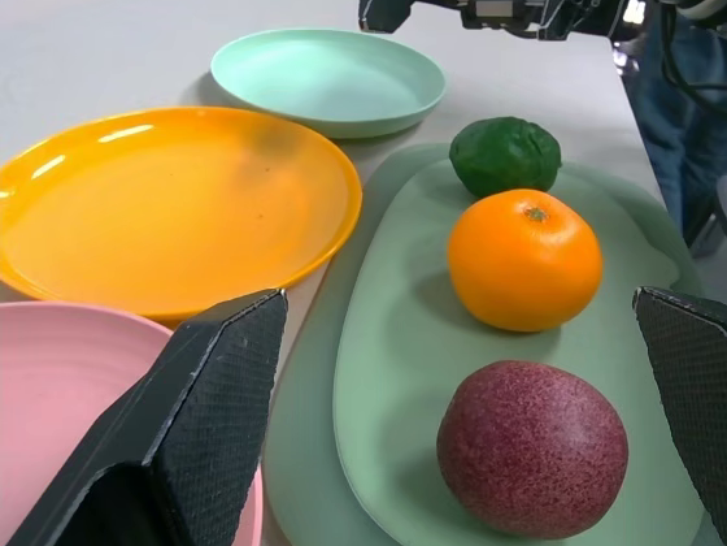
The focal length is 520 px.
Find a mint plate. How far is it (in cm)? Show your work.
Pixel: (326, 76)
Edge pixels: (217, 83), (445, 83)
Apparent size = 445 - 217 = 228 px
True size ≈ 18.8 cm
Distance from the camera = focal length × true size / apparent size = 520 × 18.8 / 228 = 42.9 cm
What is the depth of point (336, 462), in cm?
19.9
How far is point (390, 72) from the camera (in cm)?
49.5
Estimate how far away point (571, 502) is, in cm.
15.6
